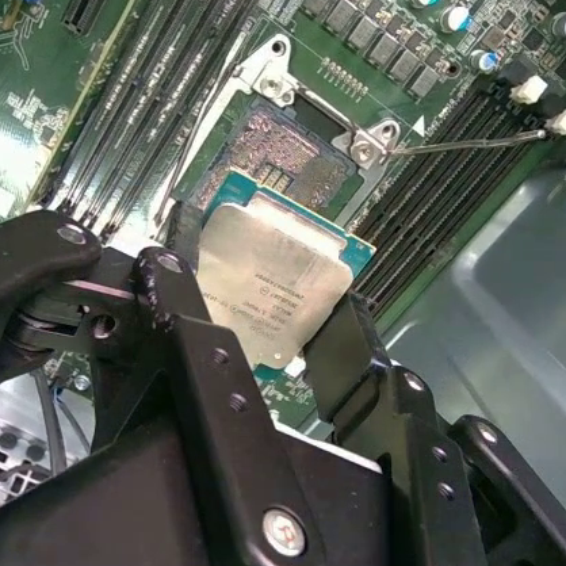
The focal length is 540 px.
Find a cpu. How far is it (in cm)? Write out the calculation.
Location: (274, 282)
Opposite edges: (199, 239), (329, 315)
Apparent span = √((329 − 199)² + (315 − 239)²) = 151 px
Actual span ≈ 4.1 cm
Depth = focal length × actual span / apparent span = 540 × 4.1 / 151 = 14.7 cm
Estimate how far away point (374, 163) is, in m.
0.23
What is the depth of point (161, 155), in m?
0.22
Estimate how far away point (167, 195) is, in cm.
23.2
